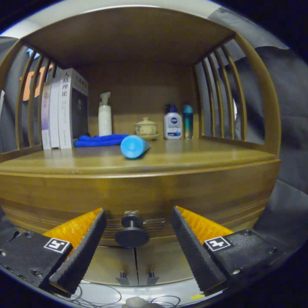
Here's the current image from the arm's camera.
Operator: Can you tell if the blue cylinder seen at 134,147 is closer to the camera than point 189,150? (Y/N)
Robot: Y
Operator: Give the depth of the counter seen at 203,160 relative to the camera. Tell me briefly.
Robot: 168 millimeters.
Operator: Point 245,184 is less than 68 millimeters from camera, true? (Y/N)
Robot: N
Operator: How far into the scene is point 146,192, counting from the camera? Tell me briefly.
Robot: 145 millimeters, roughly.
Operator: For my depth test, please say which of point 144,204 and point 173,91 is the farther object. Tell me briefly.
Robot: Point 173,91 lies farther out.
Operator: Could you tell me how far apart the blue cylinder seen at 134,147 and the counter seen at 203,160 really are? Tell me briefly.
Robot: Just about 91 millimeters.
